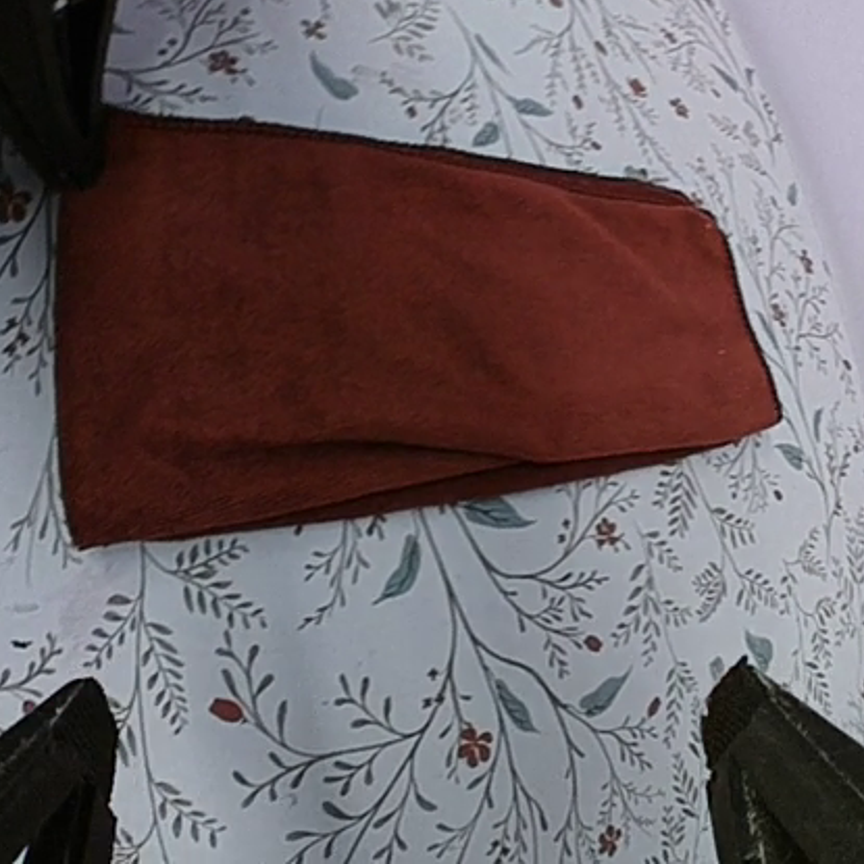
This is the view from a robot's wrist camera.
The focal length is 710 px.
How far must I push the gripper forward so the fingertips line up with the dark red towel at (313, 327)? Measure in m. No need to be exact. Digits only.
0.15
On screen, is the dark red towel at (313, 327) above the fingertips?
yes
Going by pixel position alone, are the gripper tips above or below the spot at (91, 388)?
below
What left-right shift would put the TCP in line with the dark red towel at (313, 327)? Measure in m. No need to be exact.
0.03 to the left
